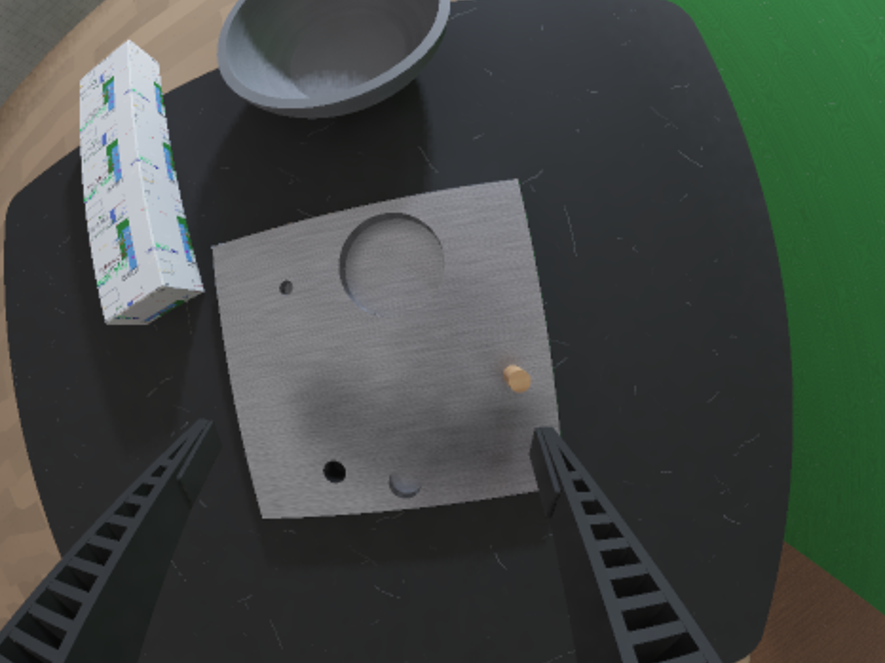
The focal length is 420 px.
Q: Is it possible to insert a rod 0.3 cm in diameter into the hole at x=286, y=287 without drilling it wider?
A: Yes
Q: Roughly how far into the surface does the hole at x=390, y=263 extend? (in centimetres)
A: 1.0 cm
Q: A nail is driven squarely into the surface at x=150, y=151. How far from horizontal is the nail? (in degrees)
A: 0 deg
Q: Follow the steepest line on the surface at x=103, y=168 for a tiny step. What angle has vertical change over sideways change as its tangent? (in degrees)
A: 0 deg
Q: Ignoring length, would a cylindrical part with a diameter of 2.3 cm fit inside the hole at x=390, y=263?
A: Yes
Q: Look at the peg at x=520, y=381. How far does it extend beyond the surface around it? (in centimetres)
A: 2.1 cm
